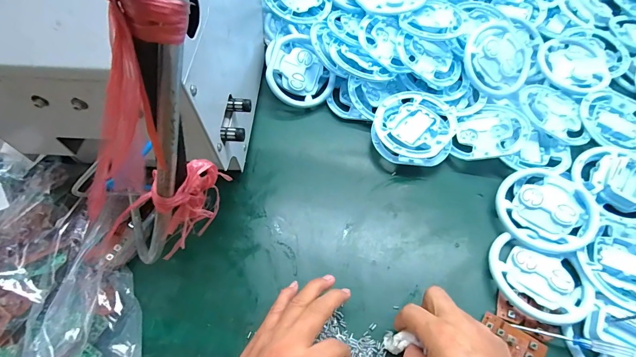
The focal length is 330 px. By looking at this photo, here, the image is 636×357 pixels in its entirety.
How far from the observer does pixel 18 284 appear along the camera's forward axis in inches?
12.62

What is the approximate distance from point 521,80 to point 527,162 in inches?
5.25

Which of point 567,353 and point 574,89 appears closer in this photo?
point 567,353

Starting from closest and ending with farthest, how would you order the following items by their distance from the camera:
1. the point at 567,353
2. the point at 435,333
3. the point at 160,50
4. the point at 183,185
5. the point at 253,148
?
the point at 160,50 → the point at 183,185 → the point at 435,333 → the point at 567,353 → the point at 253,148

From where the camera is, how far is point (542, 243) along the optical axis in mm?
378

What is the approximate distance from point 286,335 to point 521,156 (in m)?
0.374

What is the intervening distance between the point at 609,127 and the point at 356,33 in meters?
0.376

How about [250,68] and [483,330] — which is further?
[250,68]

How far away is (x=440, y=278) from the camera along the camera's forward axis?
0.373m

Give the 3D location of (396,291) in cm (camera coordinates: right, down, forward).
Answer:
(8.6, 12.5, 36.6)

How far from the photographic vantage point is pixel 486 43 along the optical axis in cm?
47.1

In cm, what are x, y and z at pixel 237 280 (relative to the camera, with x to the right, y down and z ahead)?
(-9.1, 11.6, 37.5)

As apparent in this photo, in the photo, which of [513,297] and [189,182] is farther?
[513,297]

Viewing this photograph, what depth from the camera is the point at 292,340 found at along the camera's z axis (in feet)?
0.913

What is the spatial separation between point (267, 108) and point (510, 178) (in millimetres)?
346

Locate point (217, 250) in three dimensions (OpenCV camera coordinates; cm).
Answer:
(-11.9, 8.5, 39.0)

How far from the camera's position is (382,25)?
48.4 cm

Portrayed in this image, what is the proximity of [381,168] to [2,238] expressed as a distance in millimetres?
429

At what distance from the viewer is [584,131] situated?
45.1 centimetres

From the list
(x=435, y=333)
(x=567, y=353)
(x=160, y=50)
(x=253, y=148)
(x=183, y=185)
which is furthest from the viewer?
(x=253, y=148)

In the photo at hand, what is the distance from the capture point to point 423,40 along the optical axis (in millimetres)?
477

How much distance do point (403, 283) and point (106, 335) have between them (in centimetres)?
31.4

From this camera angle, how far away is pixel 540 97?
46.7cm
